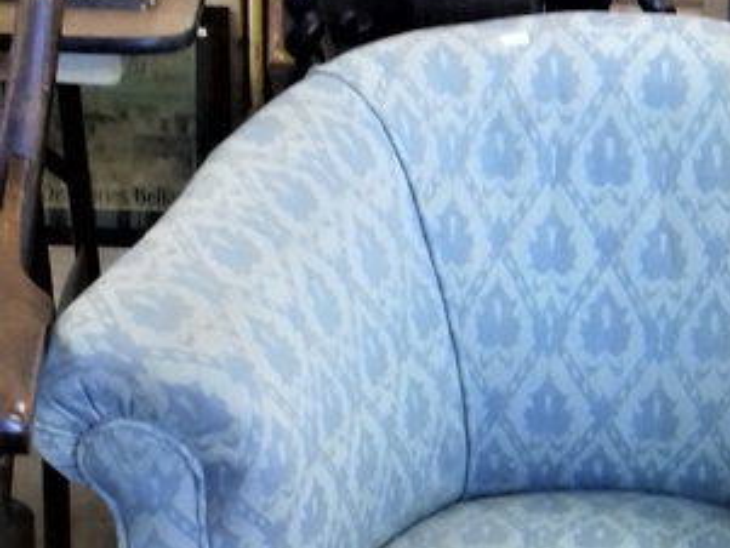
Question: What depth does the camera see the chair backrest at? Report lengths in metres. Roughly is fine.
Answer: 1.9

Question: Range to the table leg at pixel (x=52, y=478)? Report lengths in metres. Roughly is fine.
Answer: 2.0

